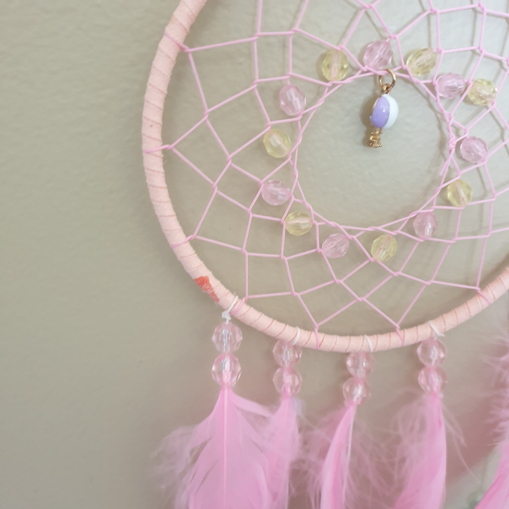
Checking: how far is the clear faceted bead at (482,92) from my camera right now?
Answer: 177 mm
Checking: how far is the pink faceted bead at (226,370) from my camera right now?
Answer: 184 mm
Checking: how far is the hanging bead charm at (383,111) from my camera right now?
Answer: 168 mm
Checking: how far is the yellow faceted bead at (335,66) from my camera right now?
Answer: 168 mm
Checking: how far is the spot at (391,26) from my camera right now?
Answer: 171 mm
